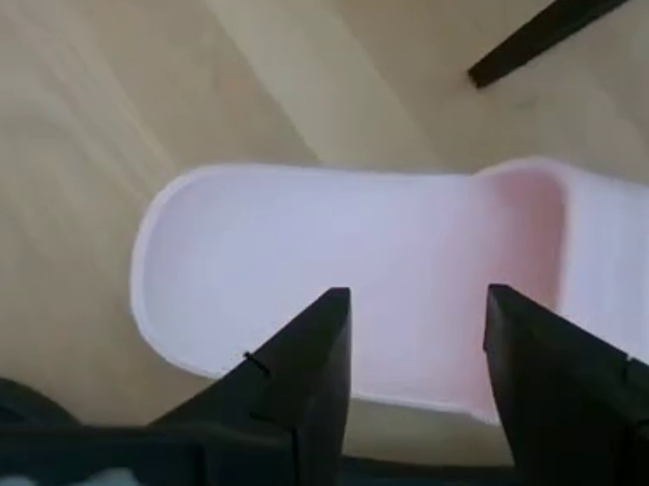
how far is the pink slide in front of gripper along the direction its pointing
A. 1.3 inches B. 2.3 inches C. 0.7 inches D. 4.3 inches
D. 4.3 inches
Identify whether the pink slide is left or right of the gripper in the image.
A. right B. left
A. right
